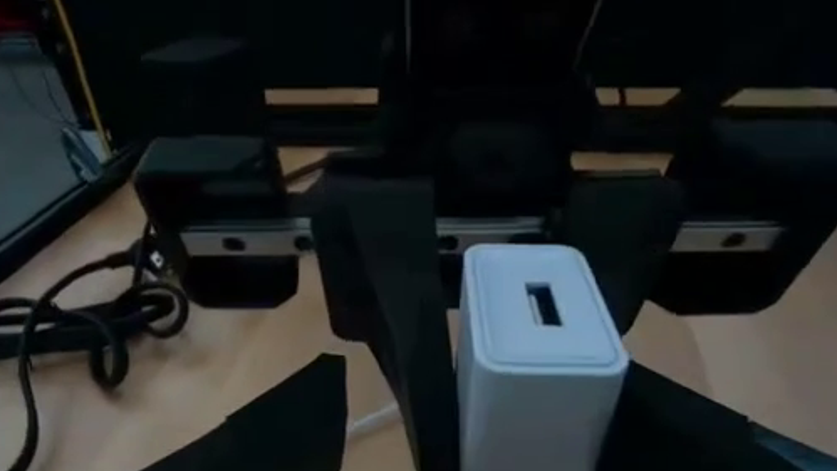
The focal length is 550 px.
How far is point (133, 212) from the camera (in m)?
0.46
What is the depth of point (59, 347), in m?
0.31
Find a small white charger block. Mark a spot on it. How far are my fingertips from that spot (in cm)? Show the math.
Where the fingertips would meet: pixel (462, 374), depth ~ 11.0 cm
Small white charger block: pixel (544, 356), depth ~ 8.1 cm
Forward = object depth - fingertip depth = 8.1 - 11.0 = -2.9 cm
Right of the fingertips ~ 0.9 cm
Down from the fingertips ~ -0.8 cm
Distance = sqrt(forward**2 + right**2 + down**2) = sqrt((-2.9)**2 + 0.9**2 + (-0.8)**2) = 3.1 cm
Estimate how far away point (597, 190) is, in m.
0.14
